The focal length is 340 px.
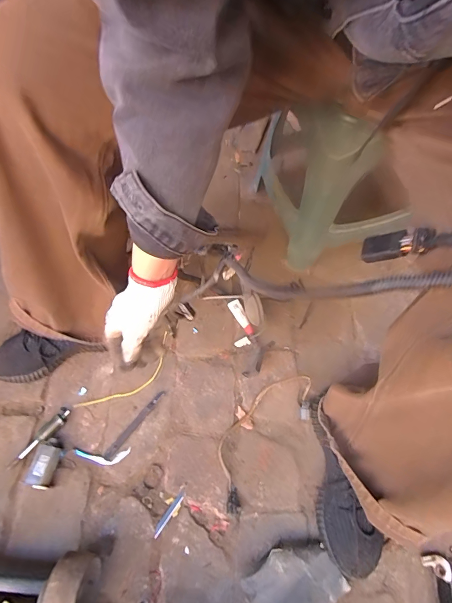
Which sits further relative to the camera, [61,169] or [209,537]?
[209,537]

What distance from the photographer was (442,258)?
314 mm

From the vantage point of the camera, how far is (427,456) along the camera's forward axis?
36.6 cm

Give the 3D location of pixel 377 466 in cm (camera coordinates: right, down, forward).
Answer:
(19.1, 20.8, 43.4)

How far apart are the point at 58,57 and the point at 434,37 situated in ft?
1.10

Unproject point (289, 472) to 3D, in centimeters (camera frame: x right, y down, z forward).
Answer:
(10.7, 28.8, 58.0)

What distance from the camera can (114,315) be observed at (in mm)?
450

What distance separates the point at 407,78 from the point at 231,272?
27.8 cm

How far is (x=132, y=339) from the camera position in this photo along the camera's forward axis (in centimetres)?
44.6

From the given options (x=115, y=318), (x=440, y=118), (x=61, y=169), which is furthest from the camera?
(x=115, y=318)

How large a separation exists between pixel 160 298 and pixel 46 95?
0.791 ft

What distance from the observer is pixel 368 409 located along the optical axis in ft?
1.49

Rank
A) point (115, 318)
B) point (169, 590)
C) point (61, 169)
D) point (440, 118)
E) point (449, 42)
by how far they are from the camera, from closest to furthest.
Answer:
point (449, 42)
point (440, 118)
point (61, 169)
point (115, 318)
point (169, 590)

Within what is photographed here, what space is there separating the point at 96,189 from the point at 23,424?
45.1 centimetres

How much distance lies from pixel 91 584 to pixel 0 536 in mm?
163

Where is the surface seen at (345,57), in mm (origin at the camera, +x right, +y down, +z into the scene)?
(122, -249, 352)

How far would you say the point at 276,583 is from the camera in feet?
1.63

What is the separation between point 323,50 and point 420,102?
113mm

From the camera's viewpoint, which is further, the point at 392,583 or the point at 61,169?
the point at 392,583

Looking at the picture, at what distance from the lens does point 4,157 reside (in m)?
0.39

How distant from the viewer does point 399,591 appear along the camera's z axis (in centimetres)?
51.4

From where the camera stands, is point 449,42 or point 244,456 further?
point 244,456

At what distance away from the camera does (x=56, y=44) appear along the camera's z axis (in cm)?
34.0
